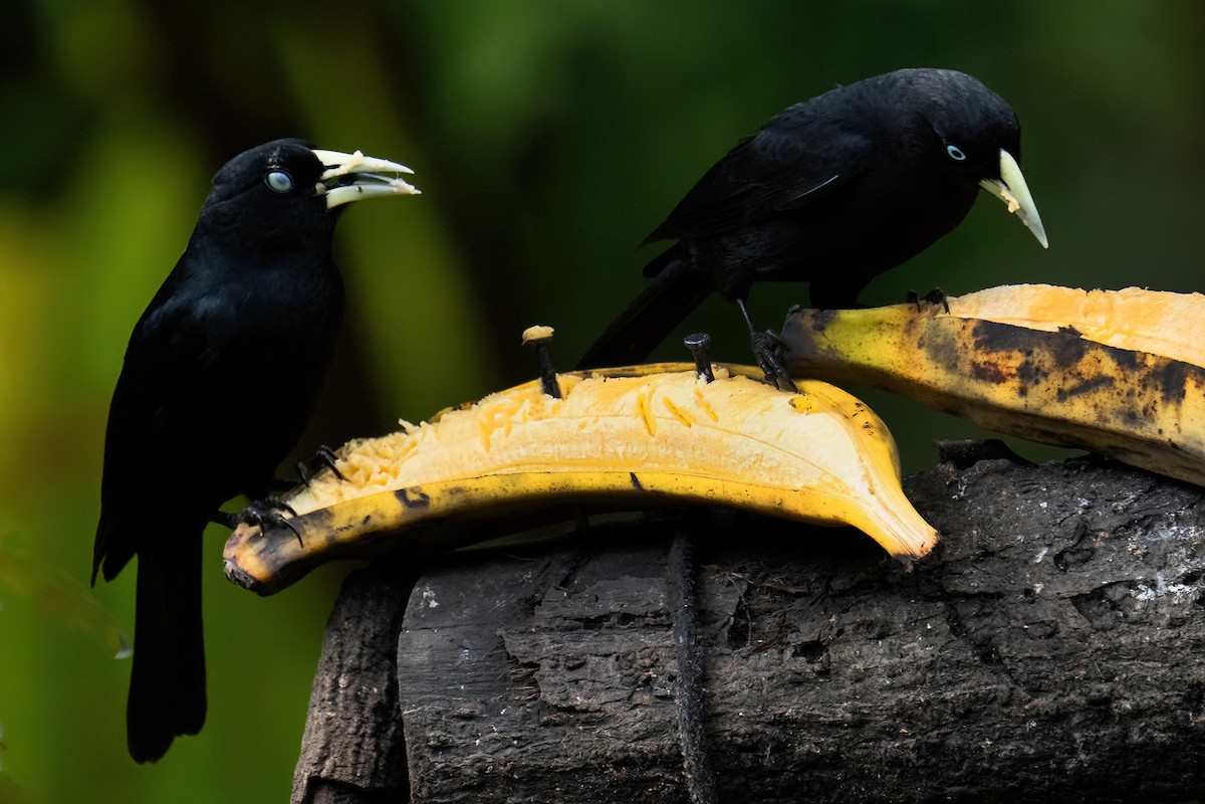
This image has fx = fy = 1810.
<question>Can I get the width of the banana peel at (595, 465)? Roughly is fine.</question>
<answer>Just about 44 mm.</answer>
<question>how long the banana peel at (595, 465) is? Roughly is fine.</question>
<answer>around 225 mm</answer>
